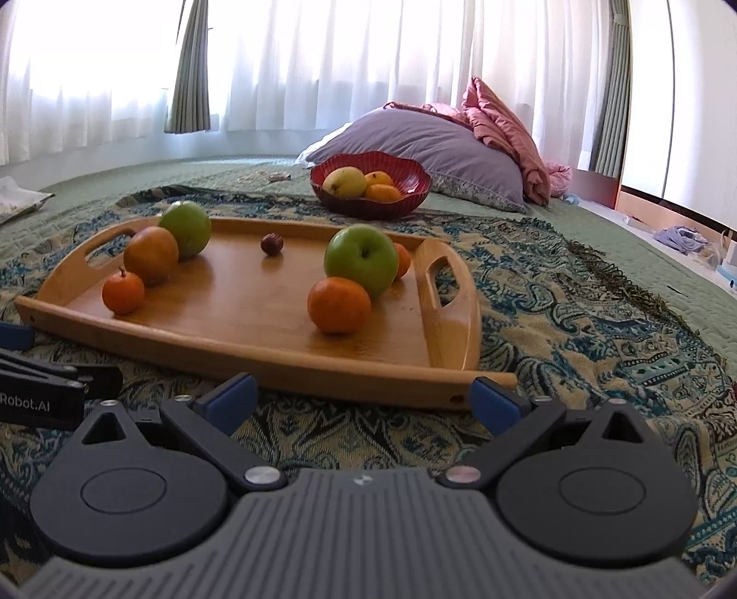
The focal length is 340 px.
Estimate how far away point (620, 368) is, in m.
0.216
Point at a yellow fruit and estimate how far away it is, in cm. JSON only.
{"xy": [346, 181], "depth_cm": 54.0}
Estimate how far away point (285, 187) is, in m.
0.758
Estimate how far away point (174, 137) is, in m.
1.547
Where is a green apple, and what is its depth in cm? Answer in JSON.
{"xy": [359, 252], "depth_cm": 24.4}
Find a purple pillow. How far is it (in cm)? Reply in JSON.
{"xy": [464, 169], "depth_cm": 85.0}
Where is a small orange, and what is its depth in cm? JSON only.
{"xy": [339, 306], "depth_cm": 21.1}
